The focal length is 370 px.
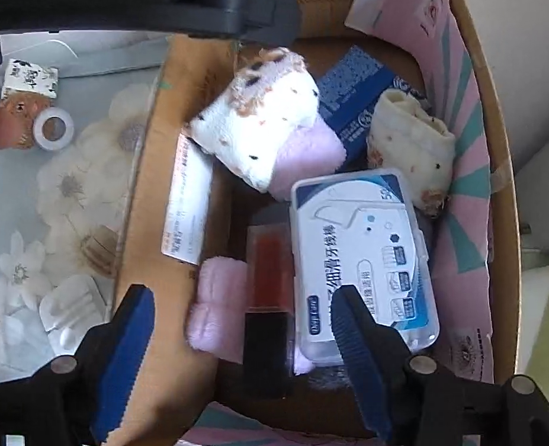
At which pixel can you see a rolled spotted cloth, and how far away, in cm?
(409, 146), 17.8 cm

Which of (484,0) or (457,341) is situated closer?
(457,341)

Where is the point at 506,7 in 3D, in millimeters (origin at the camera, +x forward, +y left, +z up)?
(210, -194, 167)

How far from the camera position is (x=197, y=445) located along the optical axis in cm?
12.7

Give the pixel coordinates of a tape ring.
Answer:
[55,129]

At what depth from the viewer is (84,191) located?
269 millimetres

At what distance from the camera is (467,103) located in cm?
15.9

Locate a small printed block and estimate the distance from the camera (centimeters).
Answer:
(31, 77), 28.2 centimeters

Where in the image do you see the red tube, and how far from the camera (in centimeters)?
[270,270], 15.7 centimeters

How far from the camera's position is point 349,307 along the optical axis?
0.10 m

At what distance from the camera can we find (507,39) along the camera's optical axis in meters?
0.24

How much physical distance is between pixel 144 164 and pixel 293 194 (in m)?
0.07

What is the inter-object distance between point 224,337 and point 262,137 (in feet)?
0.31

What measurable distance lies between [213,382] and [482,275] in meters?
0.15

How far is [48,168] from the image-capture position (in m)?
0.28

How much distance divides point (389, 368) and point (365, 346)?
10mm

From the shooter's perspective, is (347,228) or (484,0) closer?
(347,228)

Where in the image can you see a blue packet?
(353, 92)

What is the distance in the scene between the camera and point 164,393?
0.495 feet

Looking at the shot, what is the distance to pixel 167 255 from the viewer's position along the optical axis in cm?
16.1

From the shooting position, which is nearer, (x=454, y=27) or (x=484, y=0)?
(x=454, y=27)

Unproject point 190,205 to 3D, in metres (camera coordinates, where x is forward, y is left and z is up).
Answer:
(0.178, 0.042, 0.009)

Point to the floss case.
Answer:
[365, 258]
